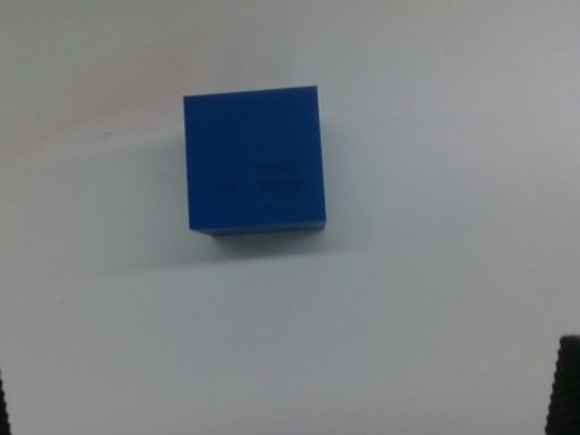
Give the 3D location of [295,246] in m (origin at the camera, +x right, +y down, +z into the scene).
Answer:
(0.002, 0.013, 0.289)

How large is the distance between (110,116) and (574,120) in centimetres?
20.3

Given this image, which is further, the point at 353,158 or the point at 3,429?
the point at 353,158

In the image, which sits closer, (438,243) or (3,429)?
(3,429)

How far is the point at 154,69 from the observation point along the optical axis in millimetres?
300

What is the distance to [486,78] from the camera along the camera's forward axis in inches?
11.58

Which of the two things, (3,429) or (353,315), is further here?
(353,315)

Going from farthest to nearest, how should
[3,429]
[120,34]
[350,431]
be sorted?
1. [120,34]
2. [350,431]
3. [3,429]

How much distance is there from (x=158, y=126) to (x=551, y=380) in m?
0.199

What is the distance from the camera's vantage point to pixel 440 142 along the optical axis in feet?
0.957

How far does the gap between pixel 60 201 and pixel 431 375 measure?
0.589 ft

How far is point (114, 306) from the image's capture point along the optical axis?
290 millimetres

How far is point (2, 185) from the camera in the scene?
0.297m

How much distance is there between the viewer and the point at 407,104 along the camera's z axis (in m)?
0.294

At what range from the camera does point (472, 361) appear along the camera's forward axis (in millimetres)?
282

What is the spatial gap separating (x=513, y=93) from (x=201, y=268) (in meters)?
0.155

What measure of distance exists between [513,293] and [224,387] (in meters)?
0.128

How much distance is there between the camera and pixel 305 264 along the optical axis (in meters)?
0.288

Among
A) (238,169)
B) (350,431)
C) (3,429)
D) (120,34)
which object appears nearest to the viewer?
(3,429)

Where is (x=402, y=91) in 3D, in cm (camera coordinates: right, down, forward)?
(4.9, -5.5, 29.4)

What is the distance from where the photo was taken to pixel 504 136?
29.1 centimetres

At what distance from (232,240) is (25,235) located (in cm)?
9.5

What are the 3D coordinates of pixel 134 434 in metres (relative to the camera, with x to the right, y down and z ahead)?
(-0.068, 0.094, 0.285)
